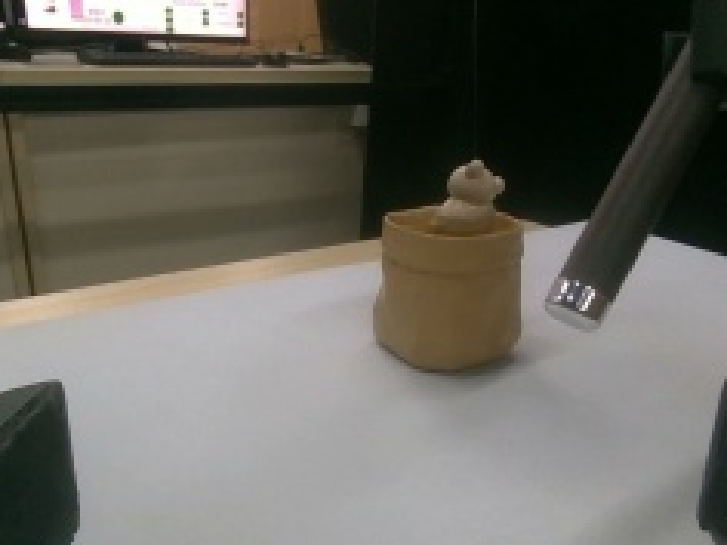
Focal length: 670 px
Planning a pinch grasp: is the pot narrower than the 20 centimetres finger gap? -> Yes
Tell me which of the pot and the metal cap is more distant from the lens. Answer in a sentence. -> The pot lies farther out.
